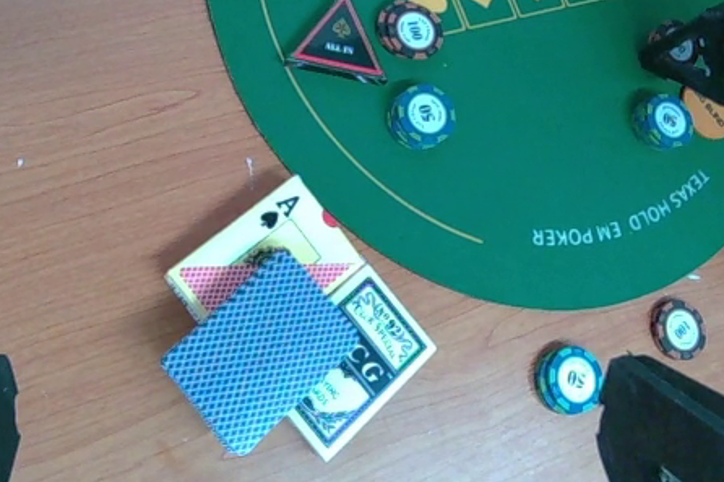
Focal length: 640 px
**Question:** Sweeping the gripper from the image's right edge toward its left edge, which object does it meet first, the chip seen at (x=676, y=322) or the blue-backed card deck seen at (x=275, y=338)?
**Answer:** the chip

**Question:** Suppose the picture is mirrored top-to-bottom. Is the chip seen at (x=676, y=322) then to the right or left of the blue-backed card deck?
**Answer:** right

